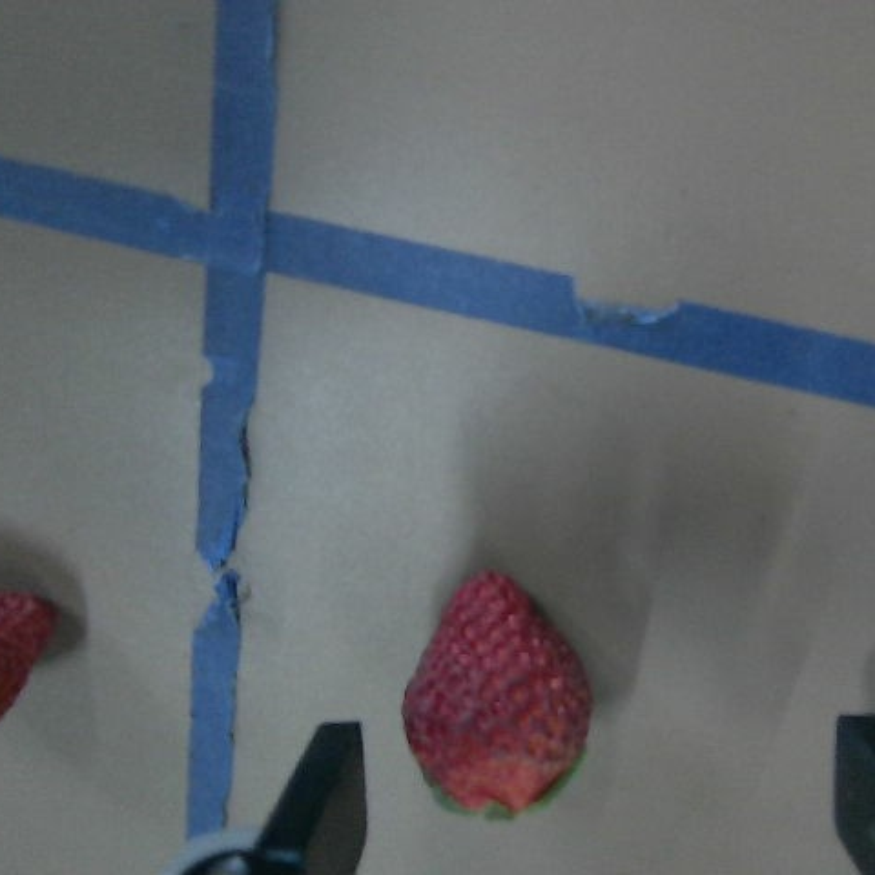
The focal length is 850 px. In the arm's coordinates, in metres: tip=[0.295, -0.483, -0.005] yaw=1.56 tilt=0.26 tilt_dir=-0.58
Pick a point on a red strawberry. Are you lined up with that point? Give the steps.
Red strawberry: at (498, 702)
Going straight down, the gripper lands at: (596, 737)
Error right in the picture ≈ -0.013 m
Error up in the picture ≈ 0.026 m
Picture right, in the arm's axes = (cos(yaw), sin(yaw)) = (cos(1.56), sin(1.56)) = (0.011, 1.000)
Picture up, in the arm's axes = (-sin(yaw), cos(yaw)) = (-1.000, 0.011)
Move = error right × picture right + error up × picture up = -0.013 × (0.011, 1.000) + 0.026 × (-1.000, 0.011) = (-0.026, -0.013) m
Goal = tip + move = (0.295, -0.483) + (-0.026, -0.013) = (0.269, -0.496) m
Distance to move = √((-0.026)² + (-0.013)²) = 0.029 m
Lined up (within 0.02 m)? 0.029 ≥ 0.02, so no
